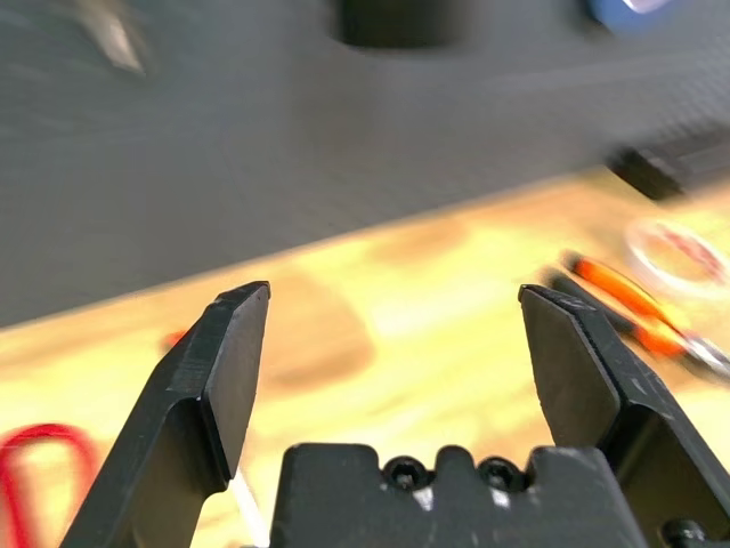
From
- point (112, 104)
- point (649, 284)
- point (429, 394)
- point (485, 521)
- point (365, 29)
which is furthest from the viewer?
point (649, 284)

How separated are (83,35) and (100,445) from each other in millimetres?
210

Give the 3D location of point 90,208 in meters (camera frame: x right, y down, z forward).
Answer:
(-0.159, -0.038, 0.262)

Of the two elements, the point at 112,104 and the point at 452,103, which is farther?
the point at 452,103

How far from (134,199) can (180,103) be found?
66 millimetres

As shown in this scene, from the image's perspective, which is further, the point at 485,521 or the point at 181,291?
the point at 181,291

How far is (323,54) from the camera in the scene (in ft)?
0.871

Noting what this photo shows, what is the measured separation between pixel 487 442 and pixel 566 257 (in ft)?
0.670

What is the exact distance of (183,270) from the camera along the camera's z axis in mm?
325

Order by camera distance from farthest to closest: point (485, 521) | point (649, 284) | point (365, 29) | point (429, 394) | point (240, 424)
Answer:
point (649, 284) → point (429, 394) → point (365, 29) → point (240, 424) → point (485, 521)

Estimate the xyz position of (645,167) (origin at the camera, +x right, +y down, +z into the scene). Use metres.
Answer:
(0.310, -0.117, 0.493)

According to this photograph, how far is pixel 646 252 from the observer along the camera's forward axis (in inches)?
16.60

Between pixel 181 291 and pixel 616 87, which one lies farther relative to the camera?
pixel 616 87

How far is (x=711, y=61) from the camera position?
0.469m

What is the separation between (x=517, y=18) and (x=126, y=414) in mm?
362

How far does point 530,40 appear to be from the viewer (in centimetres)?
33.3

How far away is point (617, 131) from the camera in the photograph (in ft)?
1.558

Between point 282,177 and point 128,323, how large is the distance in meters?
0.144

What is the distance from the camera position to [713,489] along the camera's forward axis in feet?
0.204

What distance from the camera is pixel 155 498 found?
6.9cm

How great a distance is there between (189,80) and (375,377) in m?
0.208

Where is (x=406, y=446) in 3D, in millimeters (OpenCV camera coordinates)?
(26, 103, 268)

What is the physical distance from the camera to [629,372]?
8.2 centimetres
